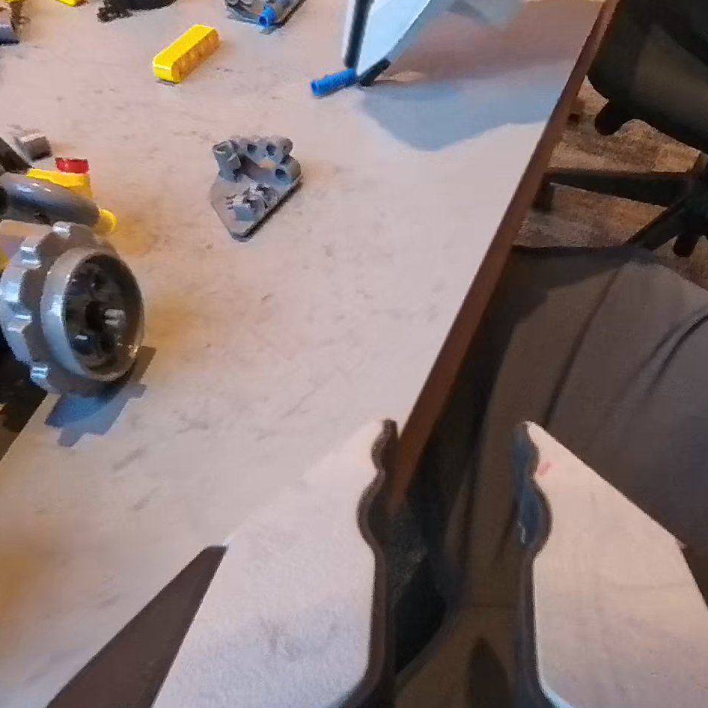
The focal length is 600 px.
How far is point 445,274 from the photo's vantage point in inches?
8.04

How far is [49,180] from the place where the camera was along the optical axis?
19.7 cm

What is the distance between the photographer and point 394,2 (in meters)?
0.268

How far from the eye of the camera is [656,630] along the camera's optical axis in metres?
0.067

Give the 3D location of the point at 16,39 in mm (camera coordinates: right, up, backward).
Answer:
(-130, 118, -312)

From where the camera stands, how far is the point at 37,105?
27.8 centimetres

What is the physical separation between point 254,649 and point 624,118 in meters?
1.131

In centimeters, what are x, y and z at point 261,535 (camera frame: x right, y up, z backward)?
(-1.4, -3.0, -9.6)

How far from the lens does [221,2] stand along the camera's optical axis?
0.346 metres

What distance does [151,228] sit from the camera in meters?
0.224

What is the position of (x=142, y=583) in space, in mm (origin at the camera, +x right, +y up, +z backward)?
(-45, -53, -135)

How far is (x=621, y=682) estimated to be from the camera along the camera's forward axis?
0.061 metres

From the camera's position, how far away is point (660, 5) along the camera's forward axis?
0.868 meters
